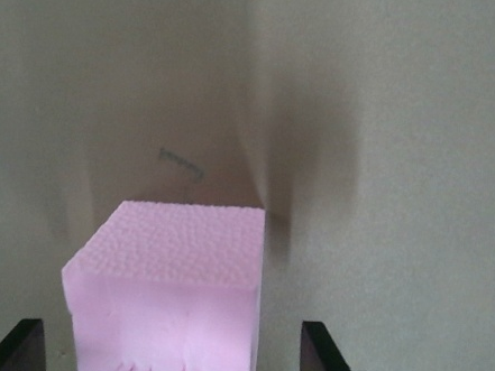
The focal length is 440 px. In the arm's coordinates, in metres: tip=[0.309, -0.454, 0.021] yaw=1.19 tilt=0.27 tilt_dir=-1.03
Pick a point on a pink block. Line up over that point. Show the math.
Pink block: at (163, 286)
Where the gripper would land: (172, 346)
Gap right in the image ≈ 0.005 m, ignoring height (the point only appears left of the landing spot because of the viewpoint)
Gap up in the image ≈ 0.042 m
Image right, in the arm's axes = (cos(yaw), sin(yaw)) = (cos(1.19), sin(1.19)) = (0.372, 0.928)
Image up, in the arm's axes = (-sin(yaw), cos(yaw)) = (-0.928, 0.372)
Move = gap right × image right + gap up × image up = 0.005 × (0.372, 0.928) + 0.042 × (-0.928, 0.372) = (-0.037, 0.020) m
New position = tip + move = (0.309, -0.454) + (-0.037, 0.020) = (0.272, -0.434) m
Distance to move = √((-0.037)² + 0.020²) = 0.042 m
Lined up to begin with (within 0.02 m)? 0.042 ≥ 0.02, so no
